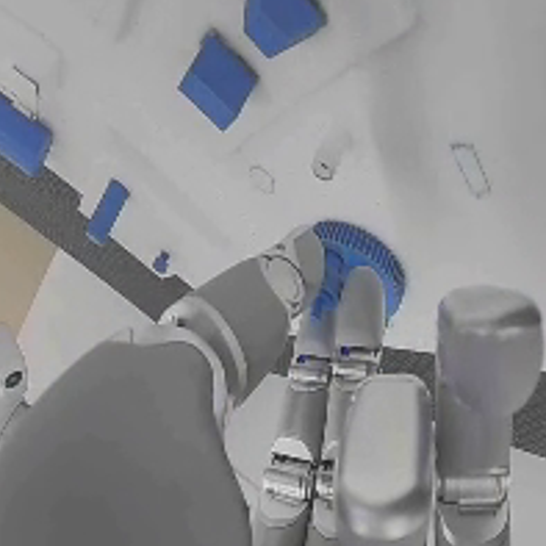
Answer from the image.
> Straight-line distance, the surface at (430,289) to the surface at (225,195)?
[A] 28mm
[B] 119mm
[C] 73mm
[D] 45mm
B
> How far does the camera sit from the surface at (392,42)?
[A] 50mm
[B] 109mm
B
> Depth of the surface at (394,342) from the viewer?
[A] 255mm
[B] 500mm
A
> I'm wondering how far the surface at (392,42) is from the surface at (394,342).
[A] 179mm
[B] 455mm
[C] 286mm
A
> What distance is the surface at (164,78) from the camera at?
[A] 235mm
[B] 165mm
B
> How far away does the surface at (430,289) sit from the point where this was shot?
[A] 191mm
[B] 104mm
A
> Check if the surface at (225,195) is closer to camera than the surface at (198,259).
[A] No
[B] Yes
B
